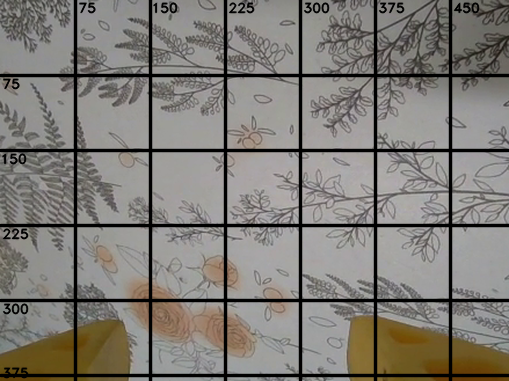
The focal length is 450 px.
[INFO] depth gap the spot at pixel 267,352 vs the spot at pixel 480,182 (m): 0.081
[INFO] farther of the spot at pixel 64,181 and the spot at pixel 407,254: spot at pixel 64,181
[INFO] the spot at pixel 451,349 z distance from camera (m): 0.077
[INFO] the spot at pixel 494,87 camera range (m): 0.124
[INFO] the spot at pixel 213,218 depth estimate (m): 0.193
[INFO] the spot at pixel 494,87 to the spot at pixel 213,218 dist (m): 0.115
